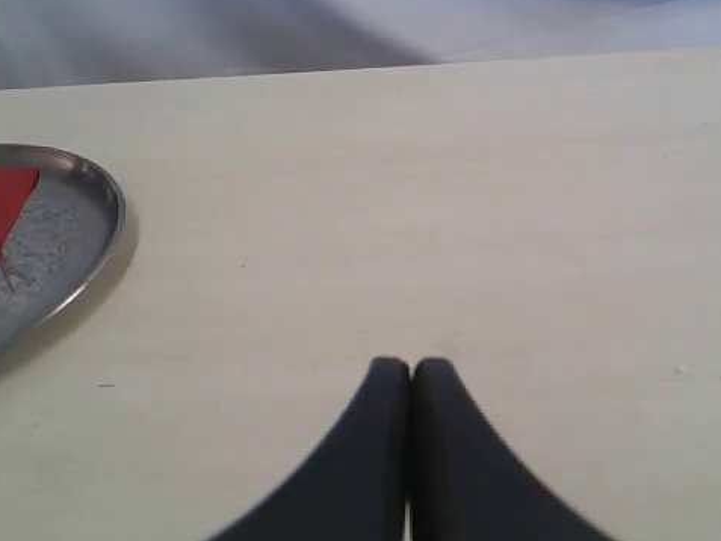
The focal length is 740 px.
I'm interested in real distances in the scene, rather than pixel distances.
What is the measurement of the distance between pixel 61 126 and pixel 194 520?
39.9 centimetres

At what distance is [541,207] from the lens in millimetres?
463

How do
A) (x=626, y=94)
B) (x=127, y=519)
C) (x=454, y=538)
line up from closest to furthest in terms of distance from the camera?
(x=454, y=538) → (x=127, y=519) → (x=626, y=94)

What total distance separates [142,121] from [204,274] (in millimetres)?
217

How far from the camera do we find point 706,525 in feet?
0.945

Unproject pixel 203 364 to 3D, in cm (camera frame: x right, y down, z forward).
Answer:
(-7.7, 4.6, 37.6)

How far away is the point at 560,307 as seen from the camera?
1.277ft

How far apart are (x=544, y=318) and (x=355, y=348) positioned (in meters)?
0.099

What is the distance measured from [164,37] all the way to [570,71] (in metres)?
0.590

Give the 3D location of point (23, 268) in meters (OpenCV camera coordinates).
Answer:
(-0.197, -0.002, 0.449)

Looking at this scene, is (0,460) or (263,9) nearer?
(0,460)

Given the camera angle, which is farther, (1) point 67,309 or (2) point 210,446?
(1) point 67,309

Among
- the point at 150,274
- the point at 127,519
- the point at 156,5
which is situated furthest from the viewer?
the point at 156,5

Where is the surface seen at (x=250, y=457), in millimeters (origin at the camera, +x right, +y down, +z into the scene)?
(-47, 80, 329)

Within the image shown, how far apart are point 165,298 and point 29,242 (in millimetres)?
113

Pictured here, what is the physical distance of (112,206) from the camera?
1.569 feet

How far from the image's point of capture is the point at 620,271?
0.409 meters

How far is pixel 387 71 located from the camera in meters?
0.645

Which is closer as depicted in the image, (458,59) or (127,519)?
(127,519)

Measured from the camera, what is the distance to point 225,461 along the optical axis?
1.079 ft

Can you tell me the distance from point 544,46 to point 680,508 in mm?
852

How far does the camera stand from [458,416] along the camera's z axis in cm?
9.7

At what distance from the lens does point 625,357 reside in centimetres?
35.8
